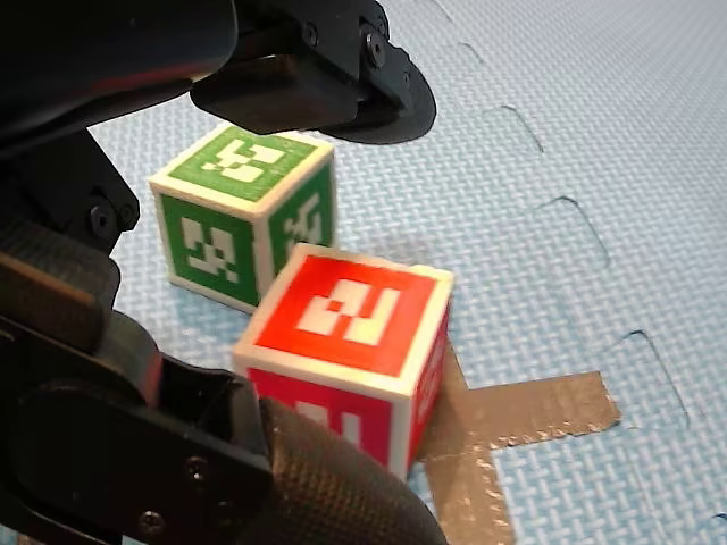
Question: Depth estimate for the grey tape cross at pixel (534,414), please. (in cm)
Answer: 16.4

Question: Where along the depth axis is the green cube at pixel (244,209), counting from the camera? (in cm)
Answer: 16.6

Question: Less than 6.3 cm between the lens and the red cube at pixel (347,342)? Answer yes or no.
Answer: No.

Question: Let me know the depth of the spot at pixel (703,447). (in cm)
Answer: 15.4

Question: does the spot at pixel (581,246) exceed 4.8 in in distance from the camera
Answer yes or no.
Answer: Yes.

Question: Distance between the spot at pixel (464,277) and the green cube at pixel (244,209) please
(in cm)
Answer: 6.5

